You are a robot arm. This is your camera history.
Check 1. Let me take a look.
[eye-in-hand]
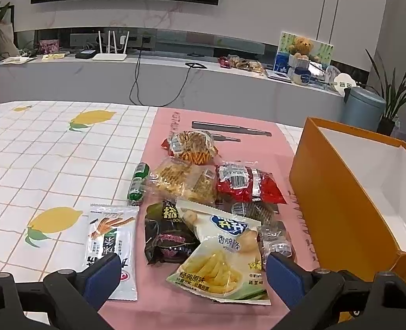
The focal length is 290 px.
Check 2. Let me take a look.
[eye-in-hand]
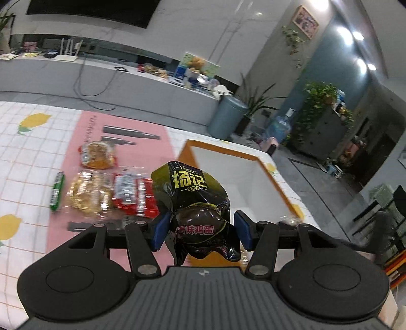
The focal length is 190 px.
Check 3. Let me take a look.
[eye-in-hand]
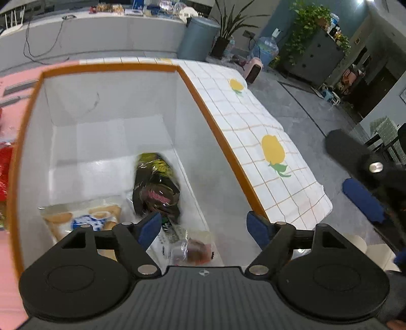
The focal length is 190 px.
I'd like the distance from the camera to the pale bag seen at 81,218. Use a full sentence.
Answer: The picture puts the pale bag seen at 81,218 at a depth of 6.1 inches.
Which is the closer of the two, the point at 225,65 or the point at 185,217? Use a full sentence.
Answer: In this photo, of the point at 225,65 and the point at 185,217, the one closer to the camera is the point at 185,217.
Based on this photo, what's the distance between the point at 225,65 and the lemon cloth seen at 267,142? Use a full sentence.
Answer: A string stretched from the point at 225,65 to the lemon cloth seen at 267,142 would measure 59.2 inches.
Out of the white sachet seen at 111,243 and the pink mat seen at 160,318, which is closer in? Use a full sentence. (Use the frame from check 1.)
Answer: Comparing the white sachet seen at 111,243 with the pink mat seen at 160,318, the nearer to the camera is the pink mat.
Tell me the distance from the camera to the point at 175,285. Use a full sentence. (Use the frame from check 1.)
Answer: In camera coordinates, the point at 175,285 has a depth of 10.6 inches.
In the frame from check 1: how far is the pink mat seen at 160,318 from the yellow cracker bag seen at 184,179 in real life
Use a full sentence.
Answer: The distance from the yellow cracker bag seen at 184,179 to the pink mat seen at 160,318 is 7.1 inches.
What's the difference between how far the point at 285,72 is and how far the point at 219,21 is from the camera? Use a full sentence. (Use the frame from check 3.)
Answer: The point at 285,72 sits deeper in the scene than the point at 219,21, by 30.4 inches.
